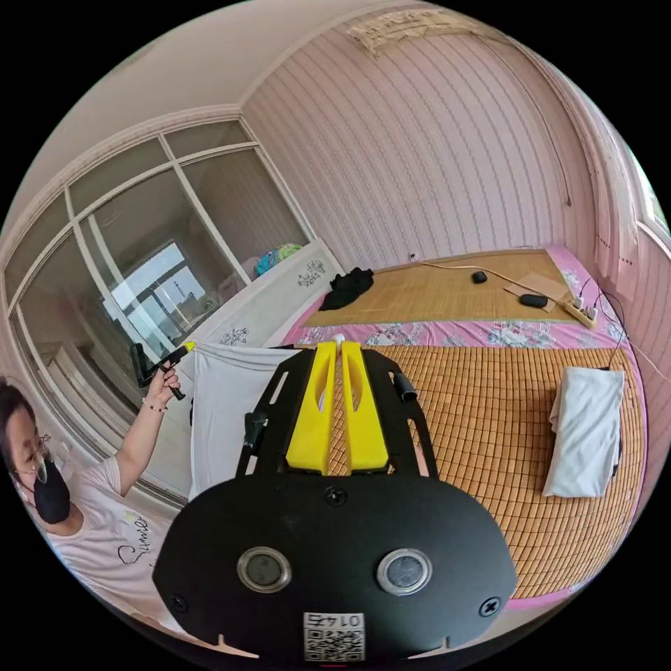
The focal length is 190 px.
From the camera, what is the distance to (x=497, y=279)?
94.0cm

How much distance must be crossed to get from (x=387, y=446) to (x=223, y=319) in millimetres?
1555

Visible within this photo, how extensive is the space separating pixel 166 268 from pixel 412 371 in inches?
76.44

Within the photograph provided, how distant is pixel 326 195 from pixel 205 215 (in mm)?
1146

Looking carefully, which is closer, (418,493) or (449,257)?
(418,493)

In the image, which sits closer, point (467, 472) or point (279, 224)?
point (467, 472)

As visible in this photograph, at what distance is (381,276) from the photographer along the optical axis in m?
1.76

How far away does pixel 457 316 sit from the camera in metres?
0.91

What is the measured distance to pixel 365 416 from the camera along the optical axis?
0.07 m

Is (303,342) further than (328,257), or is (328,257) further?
(328,257)

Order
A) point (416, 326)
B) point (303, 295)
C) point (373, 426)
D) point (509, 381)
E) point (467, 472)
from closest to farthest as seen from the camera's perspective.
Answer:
point (373, 426) → point (467, 472) → point (509, 381) → point (416, 326) → point (303, 295)

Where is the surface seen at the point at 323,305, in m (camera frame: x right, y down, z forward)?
(-0.120, -0.330, 1.798)

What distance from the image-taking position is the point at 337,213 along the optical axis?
1718 mm

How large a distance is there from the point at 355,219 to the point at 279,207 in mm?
865

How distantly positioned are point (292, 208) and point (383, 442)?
2.35m

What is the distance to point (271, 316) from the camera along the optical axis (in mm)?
1593

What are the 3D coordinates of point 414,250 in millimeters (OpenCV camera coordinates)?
(719, -833, 1605)

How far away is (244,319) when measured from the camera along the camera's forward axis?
143.8cm

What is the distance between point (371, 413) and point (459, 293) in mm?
1248

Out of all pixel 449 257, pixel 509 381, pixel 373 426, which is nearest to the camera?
pixel 373 426

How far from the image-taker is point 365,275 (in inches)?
71.85

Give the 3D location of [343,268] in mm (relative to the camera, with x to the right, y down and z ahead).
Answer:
(86, -845, 2167)

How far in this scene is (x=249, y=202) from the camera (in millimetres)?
1653
